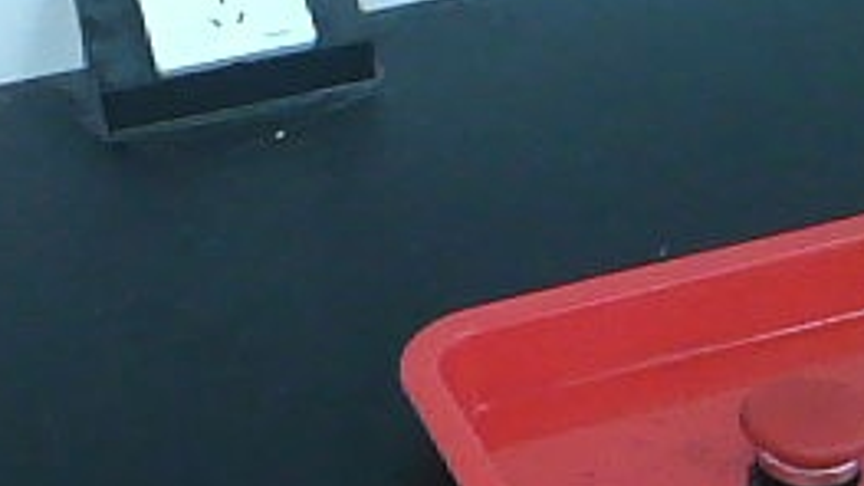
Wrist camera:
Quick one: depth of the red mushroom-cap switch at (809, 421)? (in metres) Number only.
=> 0.455
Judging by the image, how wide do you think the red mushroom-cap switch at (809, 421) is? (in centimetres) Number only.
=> 3.3
